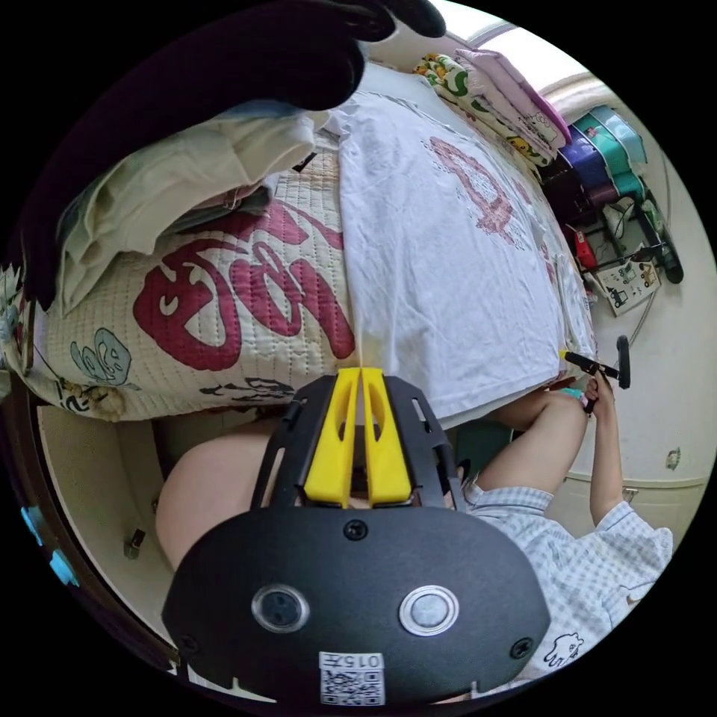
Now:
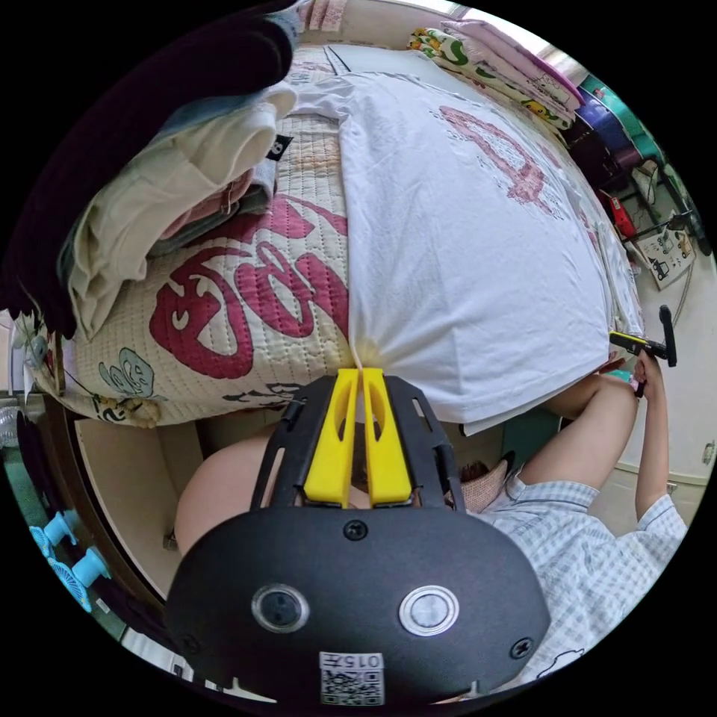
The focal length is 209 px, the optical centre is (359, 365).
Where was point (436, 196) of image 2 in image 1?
[415, 221]
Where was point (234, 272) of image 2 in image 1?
[230, 266]
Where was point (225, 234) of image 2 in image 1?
[223, 228]
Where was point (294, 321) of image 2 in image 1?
[283, 320]
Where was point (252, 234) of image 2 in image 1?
[250, 232]
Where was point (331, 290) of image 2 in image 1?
[320, 296]
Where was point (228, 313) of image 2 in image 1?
[220, 304]
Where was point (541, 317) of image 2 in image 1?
[496, 332]
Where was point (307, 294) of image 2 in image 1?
[298, 296]
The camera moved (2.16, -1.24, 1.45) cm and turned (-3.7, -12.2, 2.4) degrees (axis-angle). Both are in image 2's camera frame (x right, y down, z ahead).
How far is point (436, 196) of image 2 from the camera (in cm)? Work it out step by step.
Same point in image 1: (415, 221)
Lens distortion: too large to triangulate
Estimated depth ≈ 16.6 cm
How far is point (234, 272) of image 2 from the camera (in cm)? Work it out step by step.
Same point in image 1: (230, 266)
Lens distortion: too large to triangulate
Estimated depth ≈ 14.0 cm
